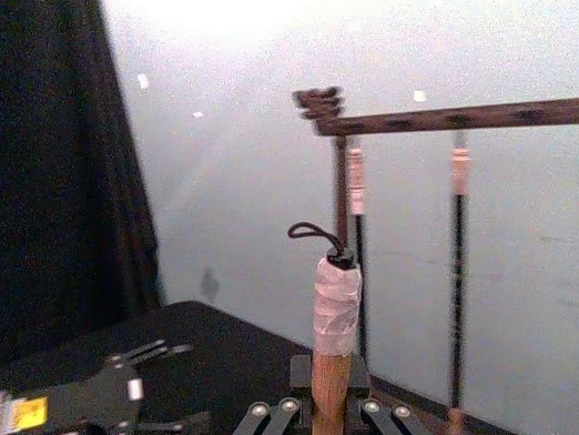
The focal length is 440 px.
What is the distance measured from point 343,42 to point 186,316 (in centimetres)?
57.6

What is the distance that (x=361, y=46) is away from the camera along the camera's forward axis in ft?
1.638

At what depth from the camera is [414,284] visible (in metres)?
0.514

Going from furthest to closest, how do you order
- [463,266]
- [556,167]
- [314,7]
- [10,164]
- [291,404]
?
[10,164]
[314,7]
[556,167]
[463,266]
[291,404]

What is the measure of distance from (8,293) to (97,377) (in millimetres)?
585

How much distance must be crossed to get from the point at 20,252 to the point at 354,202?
0.771 metres

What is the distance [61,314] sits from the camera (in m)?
0.905

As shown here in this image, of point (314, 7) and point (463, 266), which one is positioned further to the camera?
point (314, 7)

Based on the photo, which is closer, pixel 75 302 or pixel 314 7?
pixel 314 7

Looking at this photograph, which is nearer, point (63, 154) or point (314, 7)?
point (314, 7)

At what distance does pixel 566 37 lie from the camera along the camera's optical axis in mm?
352

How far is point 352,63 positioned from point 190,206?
1.526ft

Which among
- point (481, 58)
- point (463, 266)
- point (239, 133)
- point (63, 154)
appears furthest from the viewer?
point (63, 154)

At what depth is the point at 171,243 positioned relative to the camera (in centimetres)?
95.5

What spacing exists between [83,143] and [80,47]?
19.3 cm

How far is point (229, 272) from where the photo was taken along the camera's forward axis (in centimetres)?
81.1

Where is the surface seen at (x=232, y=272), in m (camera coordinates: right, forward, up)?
(-0.104, 0.804, -0.101)

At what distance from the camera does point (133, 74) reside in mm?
909

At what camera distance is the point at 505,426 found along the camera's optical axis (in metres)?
0.461

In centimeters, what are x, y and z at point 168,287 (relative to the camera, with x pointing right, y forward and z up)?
(-28.1, 102.0, -16.4)

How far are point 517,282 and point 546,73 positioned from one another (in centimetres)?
19.6

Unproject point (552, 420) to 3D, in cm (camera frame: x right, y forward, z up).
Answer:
(26.6, 42.2, -20.5)

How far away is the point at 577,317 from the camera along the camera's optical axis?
1.270ft
